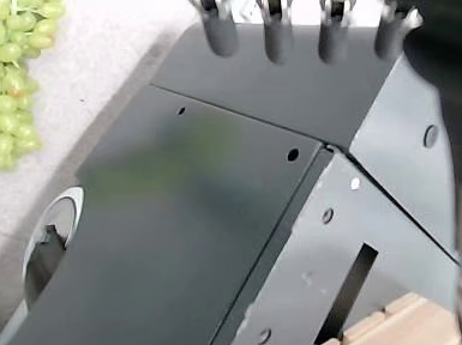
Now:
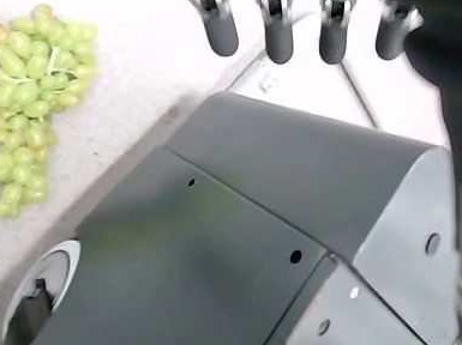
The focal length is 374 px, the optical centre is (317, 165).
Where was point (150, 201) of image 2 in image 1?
[143, 136]
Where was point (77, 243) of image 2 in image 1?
[80, 189]
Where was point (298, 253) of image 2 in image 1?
[294, 151]
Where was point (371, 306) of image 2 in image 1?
[373, 197]
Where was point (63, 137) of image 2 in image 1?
[44, 85]
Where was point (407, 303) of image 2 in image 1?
[409, 196]
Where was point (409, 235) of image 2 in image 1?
[406, 126]
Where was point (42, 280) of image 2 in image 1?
[52, 226]
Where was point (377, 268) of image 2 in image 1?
[375, 161]
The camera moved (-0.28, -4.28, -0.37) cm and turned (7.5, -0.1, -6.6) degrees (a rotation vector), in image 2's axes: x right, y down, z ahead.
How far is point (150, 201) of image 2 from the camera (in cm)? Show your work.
In image 1: (143, 136)
Lens distortion: small
With the camera's turn undone = (143, 136) rotated by (-7.5, 0.1, 6.6) degrees = (146, 165)
Shift in y = 165 − 201 = -36 px
Pixels from centre = 165 − 165 = 0 px
Depth = (focal length × move down − pixels from centre × move ahead) ÷ shift = (374 × (-4.28) − 0 × (-0.37)) ÷ (-36) = (-1600.72 − 0) ÷ (-36) = -1600.72 ÷ (-36) = 44.5 cm
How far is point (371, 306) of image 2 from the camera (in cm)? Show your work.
In image 1: (373, 197)
Lens distortion: small
With the camera's turn undone = (373, 197) rotated by (-7.5, 0.1, 6.6) degrees = (368, 254)
Shift in y = 254 − 306 = -52 px
Pixels from centre = 254 − 165 = 89 px
Depth = (focal length × move down − pixels from centre × move ahead) ÷ shift = (374 × (-4.28) − 89 × (-0.37)) ÷ (-52) = (-1600.72 − (-32.93)) ÷ (-52) = -1567.79 ÷ (-52) = 30.1 cm
